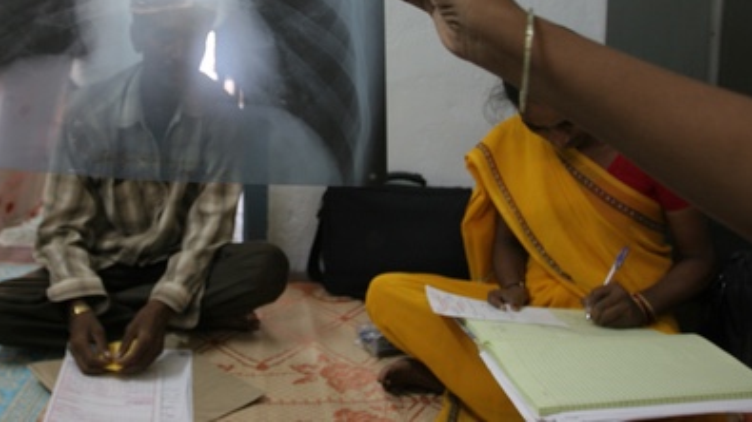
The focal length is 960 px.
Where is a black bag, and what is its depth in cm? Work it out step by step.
Position in the image: (387, 232)
Endpoints: (309, 253), (463, 213)
Size in the image = √((463 - 309)² + (253 - 213)²) = 159 px
Actual size ≈ 37.3 cm
Distance = focal length · actual size / size in the image = 960 · 37.3 / 159 = 225.2 cm
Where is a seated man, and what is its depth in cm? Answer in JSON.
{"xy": [141, 208], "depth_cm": 194.5}
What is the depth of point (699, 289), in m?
1.766
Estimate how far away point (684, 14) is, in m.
1.991
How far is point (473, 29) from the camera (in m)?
1.089
